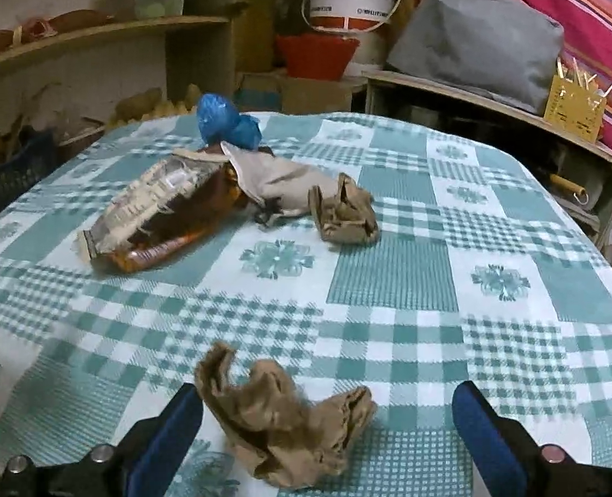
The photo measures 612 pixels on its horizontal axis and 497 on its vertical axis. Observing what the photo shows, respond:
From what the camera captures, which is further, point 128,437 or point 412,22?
point 412,22

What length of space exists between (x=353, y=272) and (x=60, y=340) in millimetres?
190

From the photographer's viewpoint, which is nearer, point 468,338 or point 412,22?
point 468,338

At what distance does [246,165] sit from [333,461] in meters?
0.231

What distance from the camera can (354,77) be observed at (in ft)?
2.844

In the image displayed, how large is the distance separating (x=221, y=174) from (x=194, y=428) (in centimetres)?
18.2

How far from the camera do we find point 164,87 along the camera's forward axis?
913 mm

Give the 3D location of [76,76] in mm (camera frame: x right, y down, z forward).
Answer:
(-582, -456, 625)

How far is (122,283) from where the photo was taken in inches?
7.83

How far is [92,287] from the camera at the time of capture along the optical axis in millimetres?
194

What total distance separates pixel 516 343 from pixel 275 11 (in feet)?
3.771

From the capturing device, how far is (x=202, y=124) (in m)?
0.279

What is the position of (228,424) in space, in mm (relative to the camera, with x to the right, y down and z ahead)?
(-27, 59, 101)

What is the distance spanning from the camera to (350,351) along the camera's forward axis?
0.162 metres

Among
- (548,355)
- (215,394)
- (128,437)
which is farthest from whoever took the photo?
(548,355)

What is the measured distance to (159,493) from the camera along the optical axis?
0.214 feet

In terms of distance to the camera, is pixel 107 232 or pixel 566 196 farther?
pixel 566 196

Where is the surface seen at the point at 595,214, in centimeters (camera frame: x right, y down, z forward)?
(78.1, -12.3, 66.4)

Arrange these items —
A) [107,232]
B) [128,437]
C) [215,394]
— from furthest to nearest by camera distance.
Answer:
[107,232] > [215,394] > [128,437]

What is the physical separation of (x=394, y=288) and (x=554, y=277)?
146mm

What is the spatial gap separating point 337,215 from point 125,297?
0.493ft

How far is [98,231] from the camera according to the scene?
0.213 m

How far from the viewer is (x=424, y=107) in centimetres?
87.8
